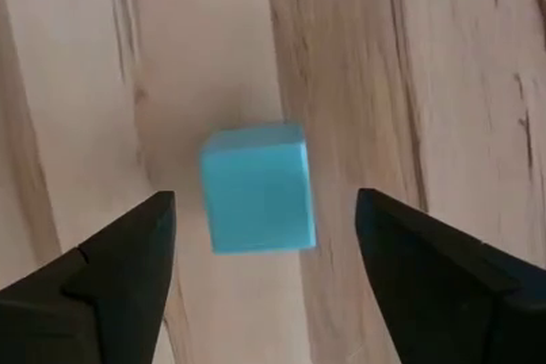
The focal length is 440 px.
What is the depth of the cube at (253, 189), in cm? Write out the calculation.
Real span ≈ 2.9 cm
Opposite edges: (204, 195), (309, 184)
Span in pixels = sqrt((309 - 204)^2 + (195 - 184)^2) = 106 px
Depth = focal length * real span / span in pixels = 440 * 2.9 / 106 = 12.0 cm
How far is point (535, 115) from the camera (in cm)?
13.2
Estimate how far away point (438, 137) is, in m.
0.137
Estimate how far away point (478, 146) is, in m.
0.136
